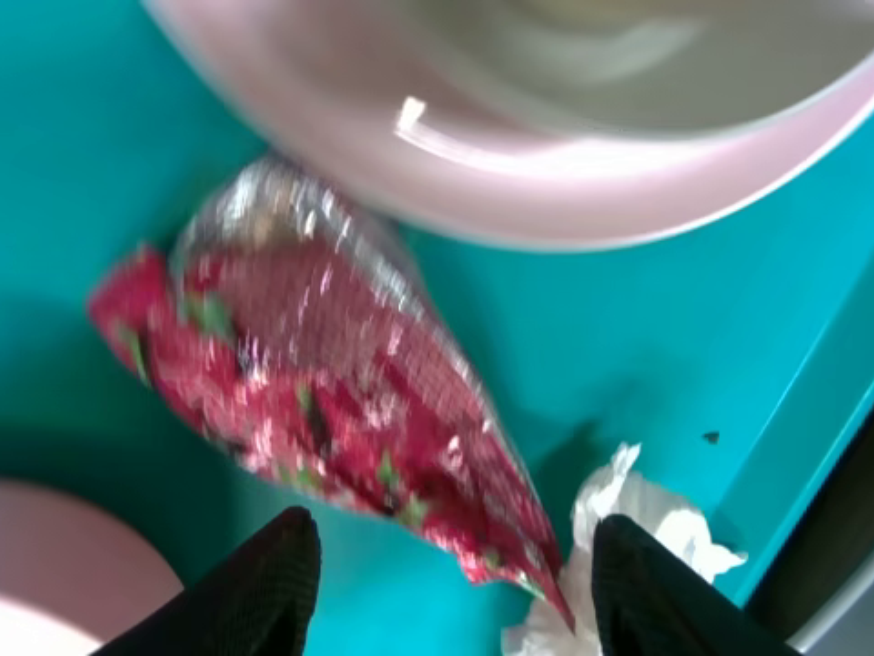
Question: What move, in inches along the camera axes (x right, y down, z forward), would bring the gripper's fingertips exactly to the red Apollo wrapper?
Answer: (-1.4, -1.3, 0.8)

